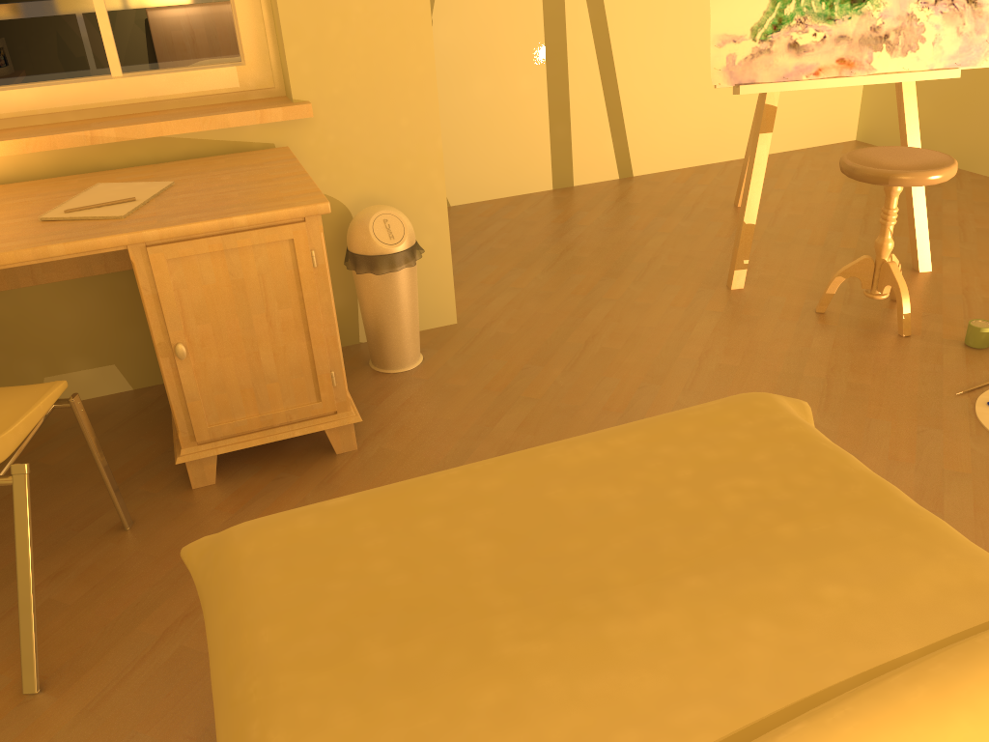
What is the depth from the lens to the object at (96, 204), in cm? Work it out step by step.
Opposite edges: (64, 211), (136, 199)
Physical size across the line of sight ≈ 17.9 cm
Size in the image = √((136 - 64)² + (211 - 199)²) = 73 px
Focal length ≈ 860 px
Distance from the camera = focal length × physical size / size in the image = 860 × 17.9 / 73 = 210.9 cm
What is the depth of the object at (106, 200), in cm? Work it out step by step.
Opposite edges: (40, 219), (172, 182)
Physical size across the line of sight ≈ 34.8 cm
Size in the image = √((172 - 40)² + (219 - 182)²) = 137 px
Distance from the camera = focal length × physical size / size in the image = 860 × 34.8 / 137 = 218.5 cm
